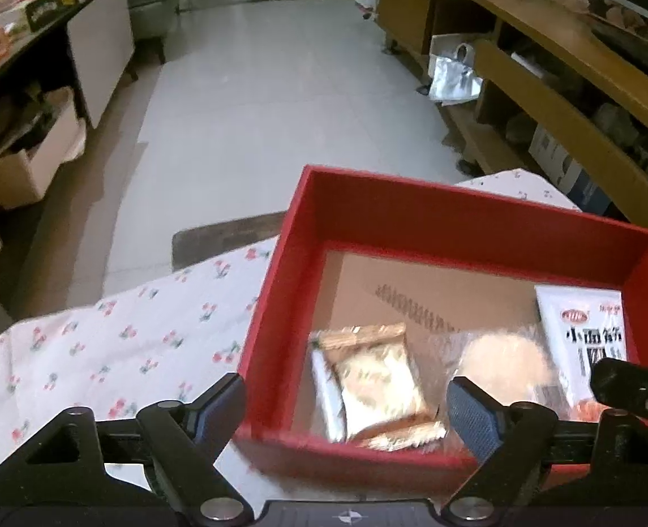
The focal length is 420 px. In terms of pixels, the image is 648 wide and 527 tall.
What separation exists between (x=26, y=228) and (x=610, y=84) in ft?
2.775

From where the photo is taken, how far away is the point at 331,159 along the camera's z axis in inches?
36.09

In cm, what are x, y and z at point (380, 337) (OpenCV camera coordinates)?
(3.3, 4.3, 24.2)

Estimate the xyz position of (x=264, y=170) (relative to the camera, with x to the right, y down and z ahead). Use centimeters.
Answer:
(-12.8, -19.9, 88.7)

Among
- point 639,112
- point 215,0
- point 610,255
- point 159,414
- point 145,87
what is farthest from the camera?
point 215,0

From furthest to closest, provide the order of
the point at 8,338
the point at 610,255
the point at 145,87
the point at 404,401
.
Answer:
the point at 145,87
the point at 610,255
the point at 8,338
the point at 404,401

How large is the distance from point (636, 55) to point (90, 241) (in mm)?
1000

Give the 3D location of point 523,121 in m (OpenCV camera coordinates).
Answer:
(0.377, -0.278, 0.715)

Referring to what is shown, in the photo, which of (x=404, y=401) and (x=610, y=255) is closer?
(x=404, y=401)

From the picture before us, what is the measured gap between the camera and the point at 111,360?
0.252 m

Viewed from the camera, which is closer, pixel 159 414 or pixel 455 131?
pixel 159 414

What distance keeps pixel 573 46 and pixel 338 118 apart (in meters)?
0.674

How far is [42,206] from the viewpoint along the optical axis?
0.604 metres

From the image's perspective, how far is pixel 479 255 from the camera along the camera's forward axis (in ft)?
1.013

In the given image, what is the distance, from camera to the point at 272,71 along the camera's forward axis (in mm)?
1273

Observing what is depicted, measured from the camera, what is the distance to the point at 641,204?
14.62 inches

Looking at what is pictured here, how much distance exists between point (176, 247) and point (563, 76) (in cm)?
57.9

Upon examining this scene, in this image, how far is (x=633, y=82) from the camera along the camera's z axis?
38.1 centimetres

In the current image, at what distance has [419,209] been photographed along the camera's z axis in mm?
292

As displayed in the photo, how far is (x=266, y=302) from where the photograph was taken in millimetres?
206

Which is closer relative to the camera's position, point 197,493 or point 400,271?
point 197,493

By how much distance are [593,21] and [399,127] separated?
1.803 ft

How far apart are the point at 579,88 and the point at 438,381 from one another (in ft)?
1.675
